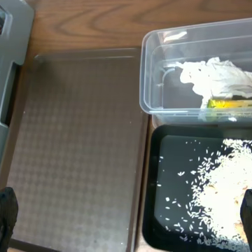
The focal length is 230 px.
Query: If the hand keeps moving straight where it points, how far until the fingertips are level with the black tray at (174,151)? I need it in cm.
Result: Approximately 26.6 centimetres
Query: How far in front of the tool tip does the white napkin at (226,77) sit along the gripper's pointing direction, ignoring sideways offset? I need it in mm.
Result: Approximately 301 millimetres
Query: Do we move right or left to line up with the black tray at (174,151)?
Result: Right
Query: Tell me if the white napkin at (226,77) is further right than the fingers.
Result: Yes
